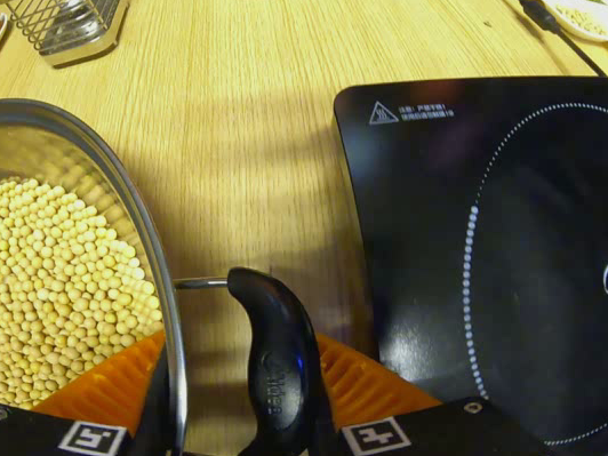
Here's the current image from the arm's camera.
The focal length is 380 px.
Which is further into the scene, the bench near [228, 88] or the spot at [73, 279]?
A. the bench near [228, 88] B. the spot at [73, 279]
A. the bench near [228, 88]
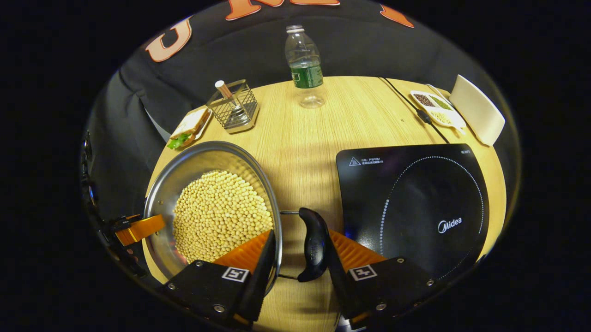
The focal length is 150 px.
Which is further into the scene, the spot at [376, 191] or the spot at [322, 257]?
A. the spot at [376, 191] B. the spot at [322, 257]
A. the spot at [376, 191]
